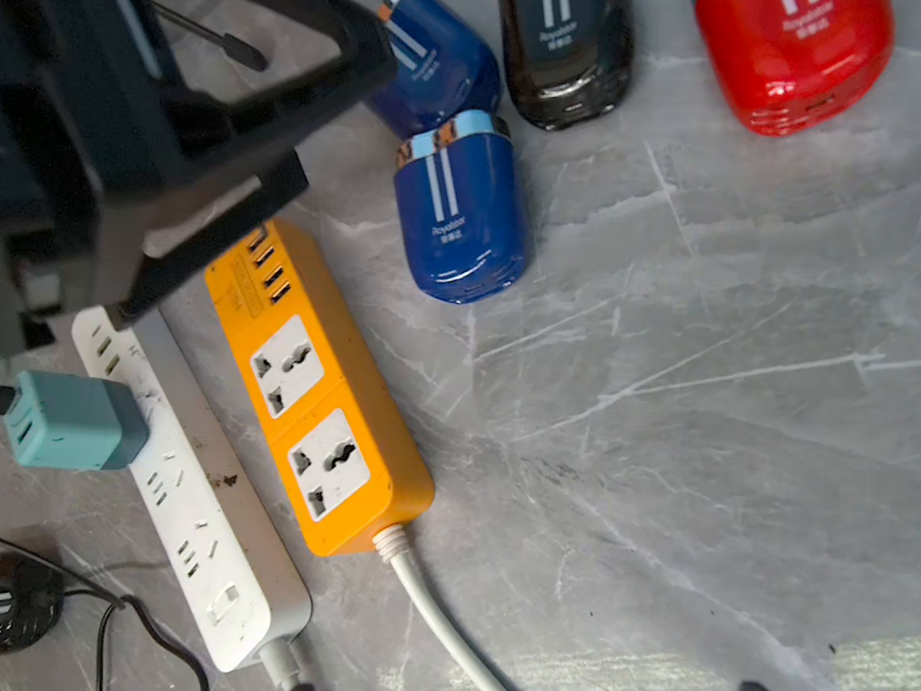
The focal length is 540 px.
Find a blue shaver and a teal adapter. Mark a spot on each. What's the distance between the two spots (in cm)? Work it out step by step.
Blue shaver: at (455, 179), depth ≈ 22.1 cm
Teal adapter: at (73, 417), depth ≈ 25.3 cm
Difference across the image ≈ 20.4 cm
Depth difference = 25.3 - 22.1 = 3.2 cm
Distance = sqrt(difference across the image^2 + depth difference^2) = sqrt(20.4^2 + 3.2^2) = 20.6 cm
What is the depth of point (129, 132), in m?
0.088
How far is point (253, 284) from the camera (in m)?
0.260
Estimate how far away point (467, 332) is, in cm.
24.8
